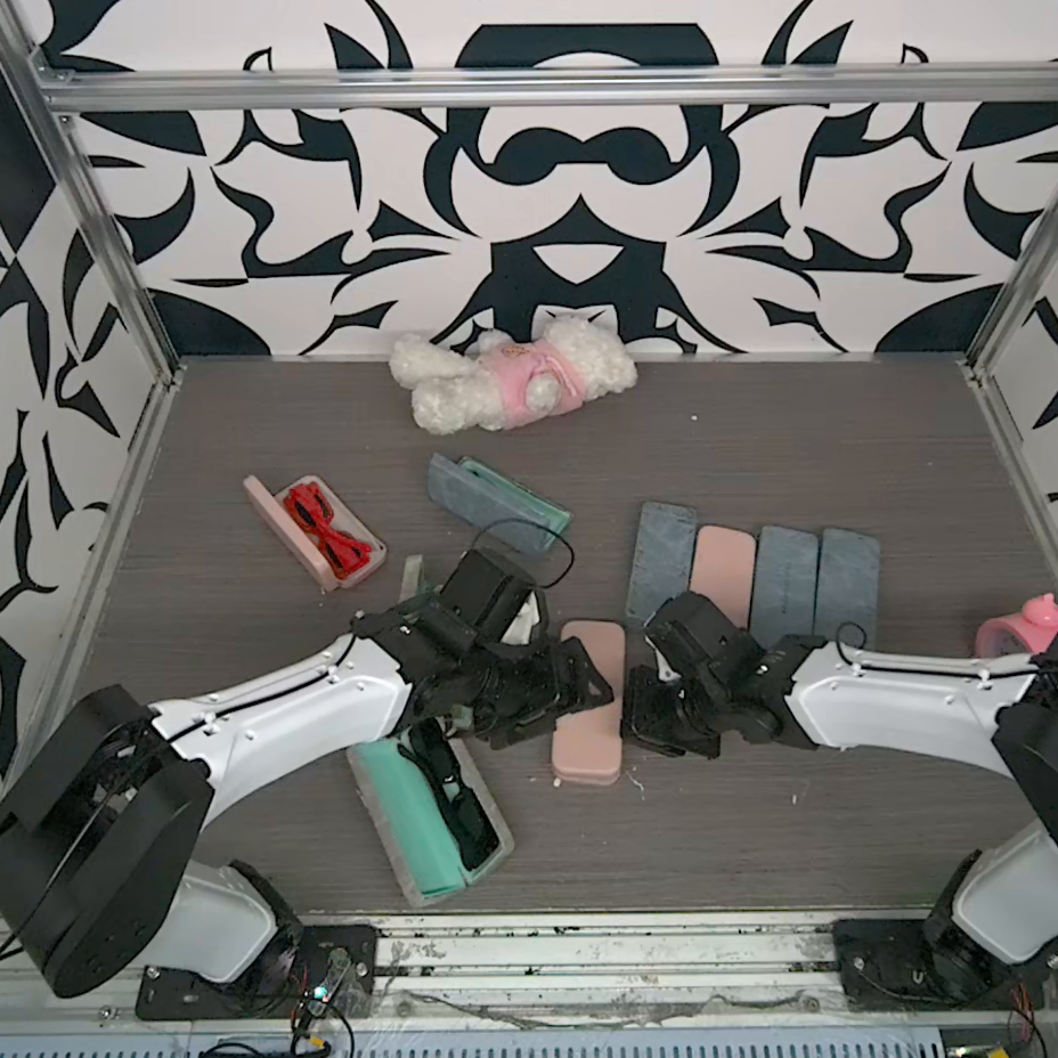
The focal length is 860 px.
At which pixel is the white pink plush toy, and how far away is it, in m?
(498, 381), 1.078 m
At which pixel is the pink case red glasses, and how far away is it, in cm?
(339, 550), 101.7 cm
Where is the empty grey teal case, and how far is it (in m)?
(505, 507), 0.974 m
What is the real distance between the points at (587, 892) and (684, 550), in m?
0.38
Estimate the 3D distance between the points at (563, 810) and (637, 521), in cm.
33.5
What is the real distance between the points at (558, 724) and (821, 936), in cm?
29.8
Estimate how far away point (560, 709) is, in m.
0.73
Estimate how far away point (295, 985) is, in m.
0.73
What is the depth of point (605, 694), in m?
0.80
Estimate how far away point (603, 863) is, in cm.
81.3
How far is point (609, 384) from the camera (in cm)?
110.7
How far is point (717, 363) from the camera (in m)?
1.25
